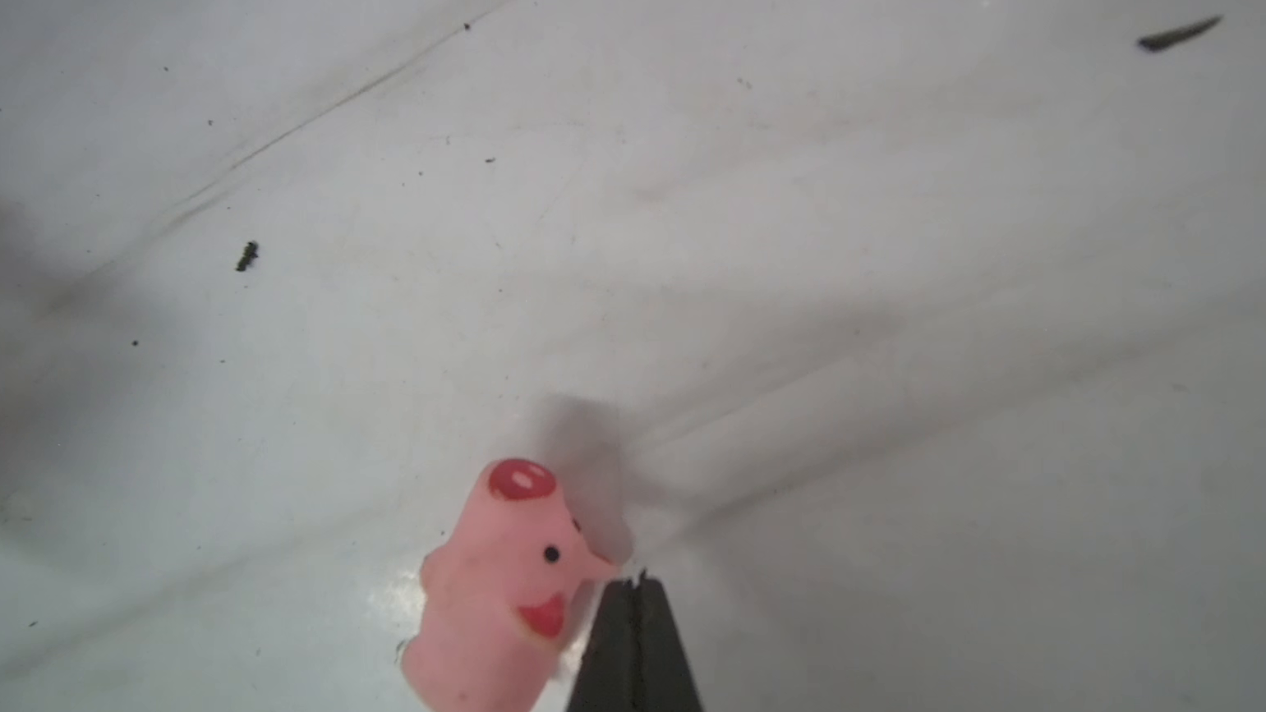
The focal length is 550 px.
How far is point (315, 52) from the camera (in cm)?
15.1
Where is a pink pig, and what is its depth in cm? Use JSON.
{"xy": [504, 576], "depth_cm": 10.1}
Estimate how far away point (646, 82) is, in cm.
12.7
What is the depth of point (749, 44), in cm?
12.2
